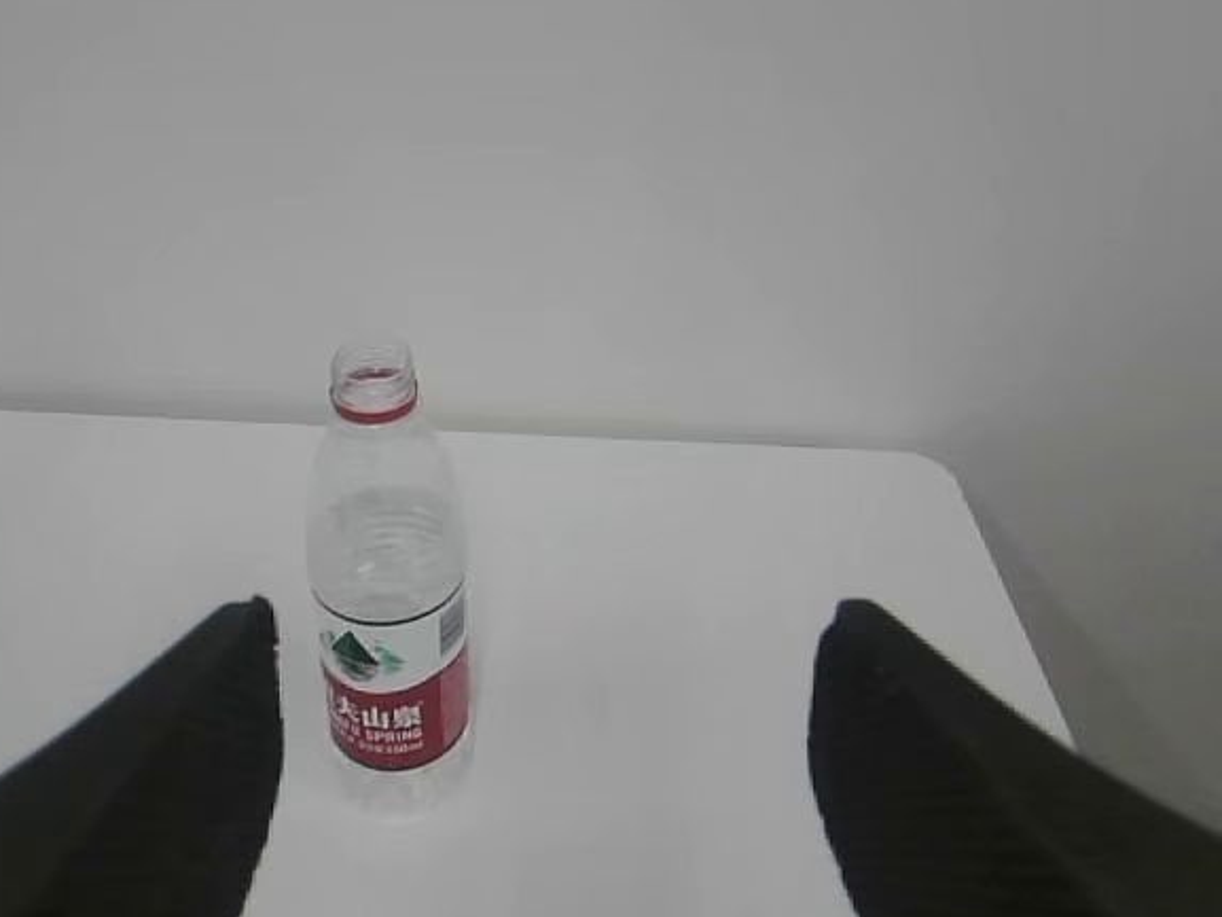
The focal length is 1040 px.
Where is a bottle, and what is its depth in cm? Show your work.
Pixel: (390, 589)
Opposite edges: (307, 565), (461, 555)
Size in pixels = sqrt((461 - 307)^2 + (565 - 555)^2) = 154 px
Actual size: about 5.9 cm
Depth = focal length * actual size / size in pixels = 1040 * 5.9 / 154 = 39.8 cm
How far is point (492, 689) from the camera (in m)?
0.528
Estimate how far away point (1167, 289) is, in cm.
62.5
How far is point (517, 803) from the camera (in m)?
0.477
